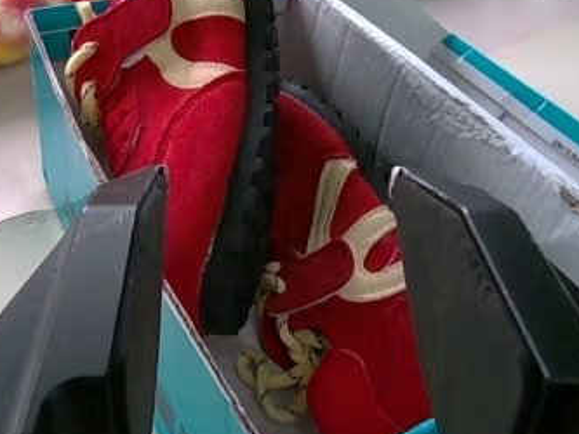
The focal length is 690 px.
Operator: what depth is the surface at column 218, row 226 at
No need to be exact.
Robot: The surface at column 218, row 226 sits about 19 cm away.
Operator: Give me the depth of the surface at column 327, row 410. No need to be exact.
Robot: 21 cm or so.
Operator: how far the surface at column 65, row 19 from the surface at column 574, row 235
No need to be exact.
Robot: The distance is about 18 cm.
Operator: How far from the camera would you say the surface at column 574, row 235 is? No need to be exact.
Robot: 20 cm or so.
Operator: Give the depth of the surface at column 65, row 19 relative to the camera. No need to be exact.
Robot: It's roughly 24 cm from the lens.
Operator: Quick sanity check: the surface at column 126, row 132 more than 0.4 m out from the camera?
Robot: No.
